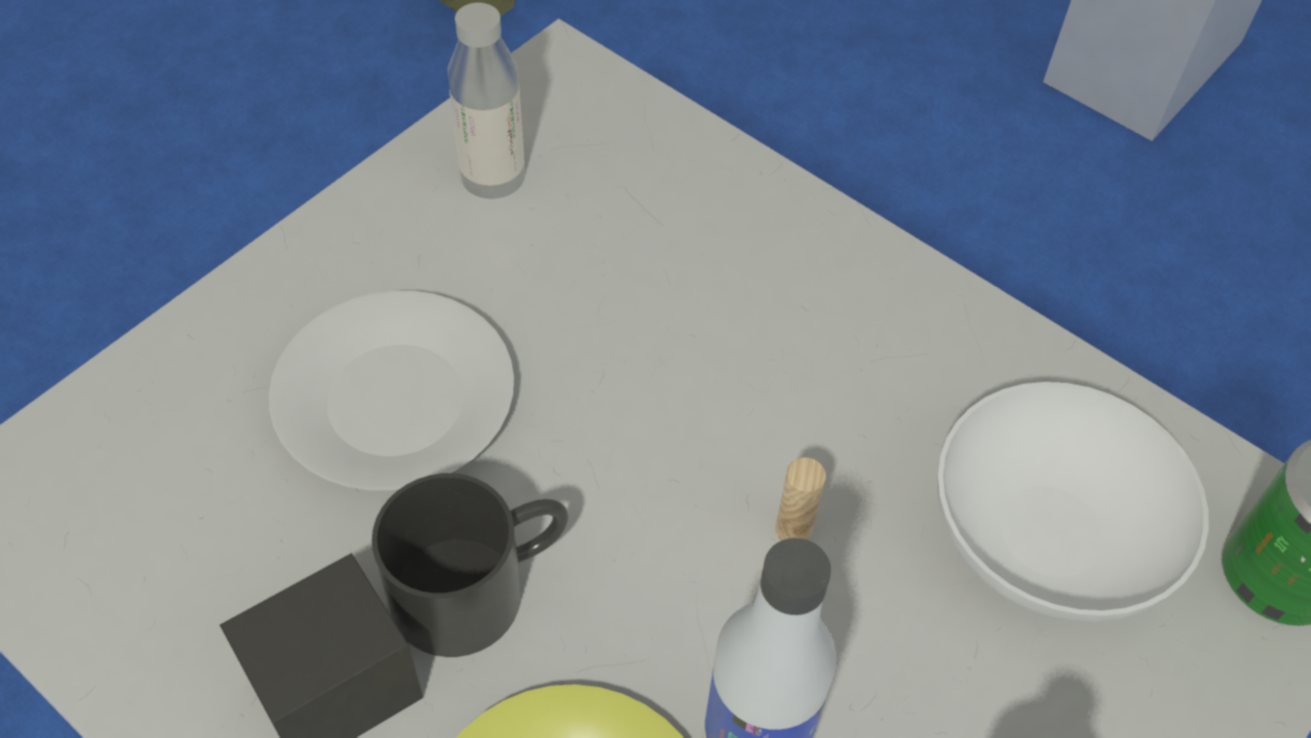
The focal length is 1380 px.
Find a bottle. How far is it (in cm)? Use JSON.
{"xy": [486, 105], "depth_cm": 96.3}
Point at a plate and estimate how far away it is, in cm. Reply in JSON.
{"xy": [390, 390], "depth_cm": 93.4}
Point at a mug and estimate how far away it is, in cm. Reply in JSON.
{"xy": [452, 555], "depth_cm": 86.3}
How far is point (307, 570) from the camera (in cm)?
85.9
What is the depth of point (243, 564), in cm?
86.0
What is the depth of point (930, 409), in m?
0.942
